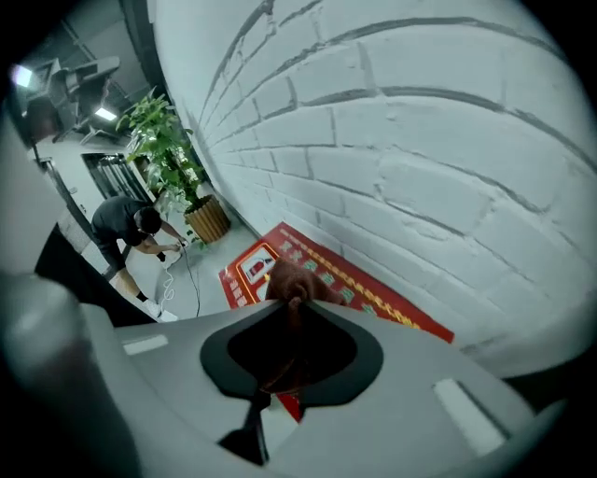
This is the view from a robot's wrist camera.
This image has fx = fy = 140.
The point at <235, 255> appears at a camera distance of 1.189 metres.
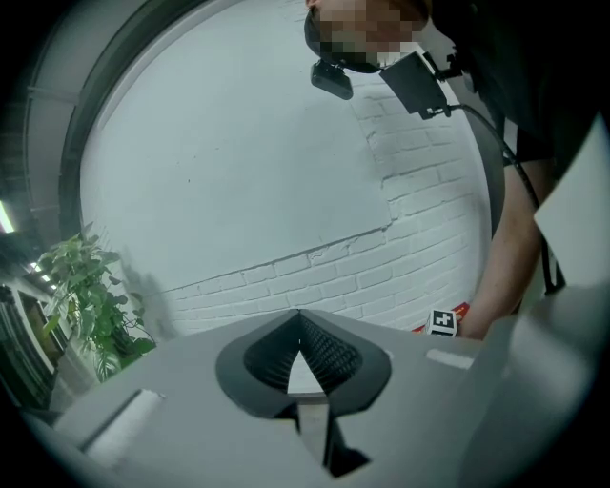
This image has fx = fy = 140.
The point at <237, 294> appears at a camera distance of 0.518 metres.
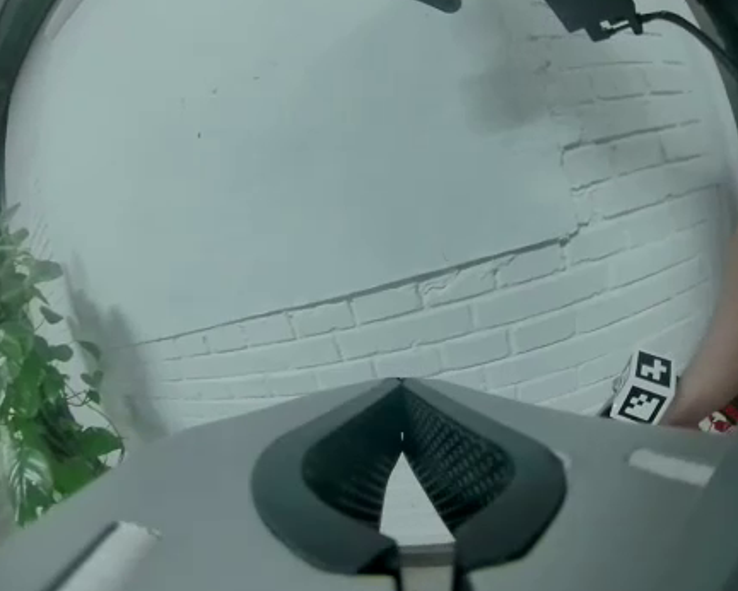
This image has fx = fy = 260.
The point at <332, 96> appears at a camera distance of 0.329 metres.
